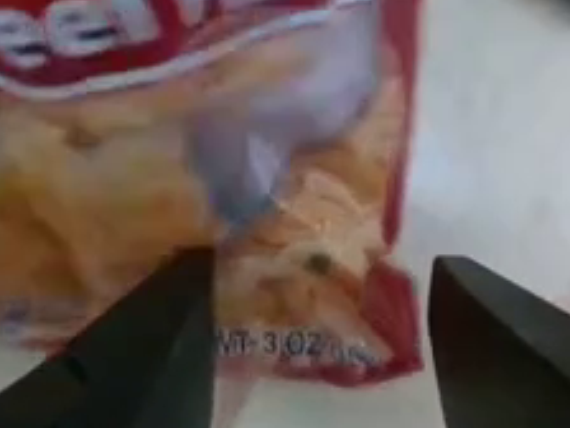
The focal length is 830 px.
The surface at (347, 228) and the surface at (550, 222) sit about 2 inches from each other.
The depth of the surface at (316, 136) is 4 inches.
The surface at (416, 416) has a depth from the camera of 5 inches.
